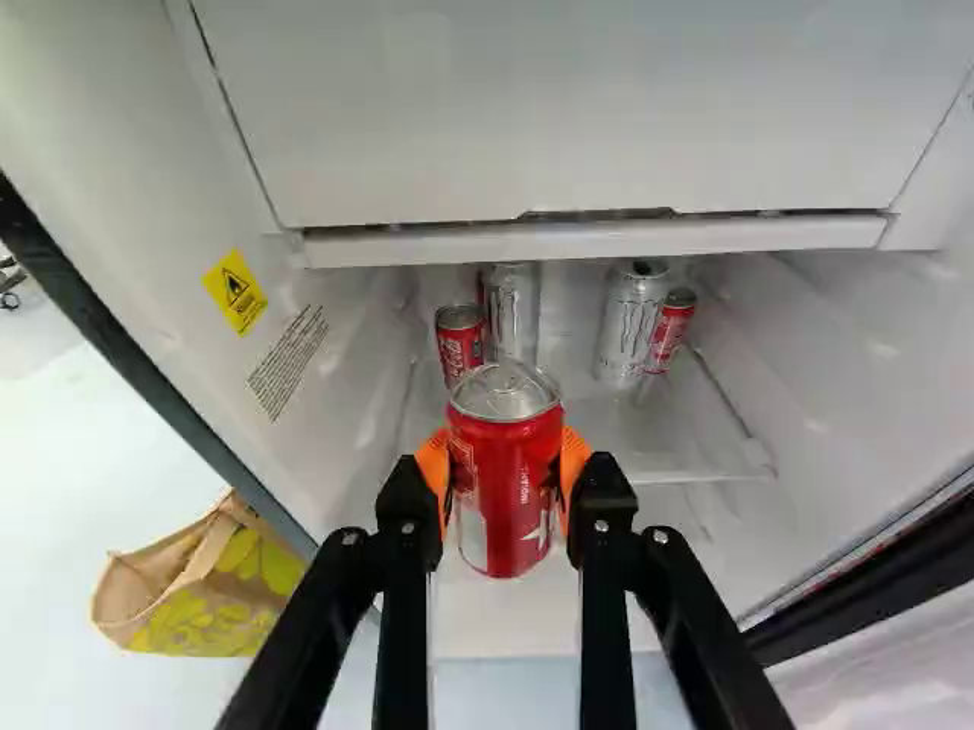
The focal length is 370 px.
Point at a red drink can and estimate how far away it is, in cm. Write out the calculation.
Position in the image: (677, 307)
Edge pixels: (650, 372), (687, 287)
Size in pixels = √((687 - 650)² + (372 - 287)²) = 93 px
Real size ≈ 11.0 cm
Distance from the camera = focal length · real size / size in pixels = 370 · 11.0 / 93 = 43.8 cm
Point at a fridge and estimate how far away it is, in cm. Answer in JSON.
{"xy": [343, 155], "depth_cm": 16.3}
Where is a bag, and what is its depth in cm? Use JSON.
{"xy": [204, 592], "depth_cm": 45.3}
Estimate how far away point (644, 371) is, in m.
0.471
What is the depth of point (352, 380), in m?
0.296
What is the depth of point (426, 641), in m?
0.095
